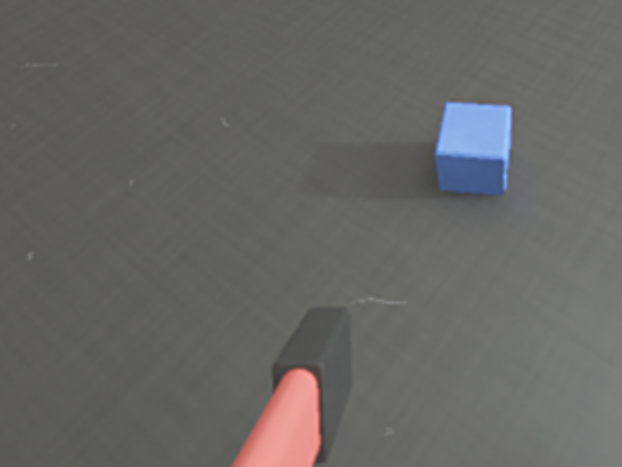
Would you say the block located at x=474, y=147 is behind the point at x=575, y=465, depth-wise, from the camera's view? Format: JSON
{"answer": true}
Which is nearer to us in this shot, the point at x=372, y=416 or the point at x=172, y=65? Format: JSON
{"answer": "point at x=372, y=416"}
Based on this photo, what's the distance between the point at x=536, y=253 and the block located at x=474, y=147 (centimetres)? Format: JSON
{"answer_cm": 6.1}
Need depth of the point at x=416, y=352 from the camera. I need it in centimetres. Format: JSON
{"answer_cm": 25.5}
Give me the direct distance from the point at x=131, y=141 to the point at x=575, y=465. I need it in centimetres. Format: JSON
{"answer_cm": 30.1}
